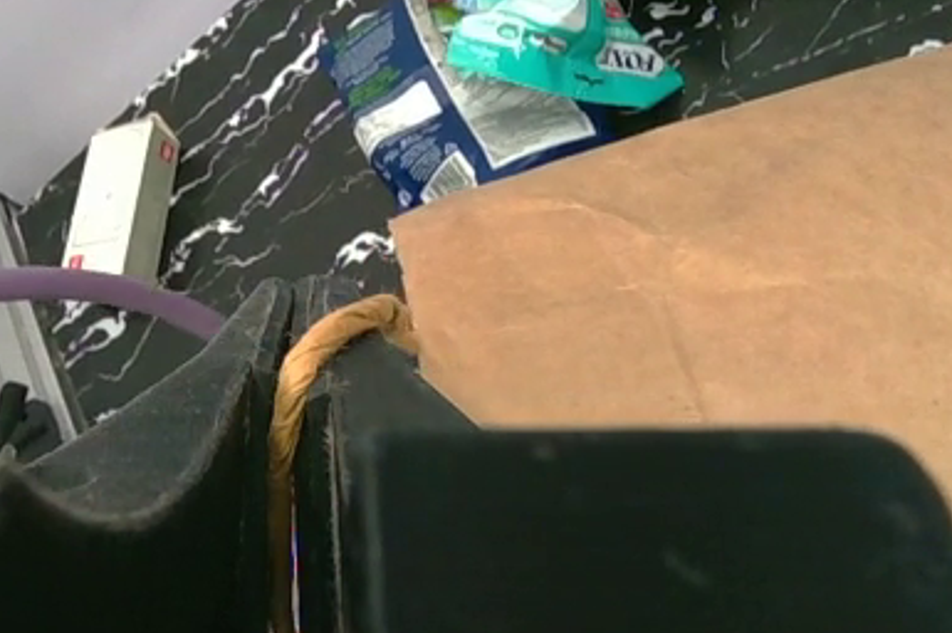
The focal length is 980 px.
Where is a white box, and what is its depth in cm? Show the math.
Position in the image: (122, 196)
Opposite edges: (81, 184), (168, 200)
Size in the image = sqrt((168 - 81)^2 + (200 - 184)^2) = 88 px
Real size ≈ 6.1 cm
Depth = focal length * real size / size in the image = 980 * 6.1 / 88 = 67.9 cm
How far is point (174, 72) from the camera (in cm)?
72.0
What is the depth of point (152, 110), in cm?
71.5
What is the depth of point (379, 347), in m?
0.110
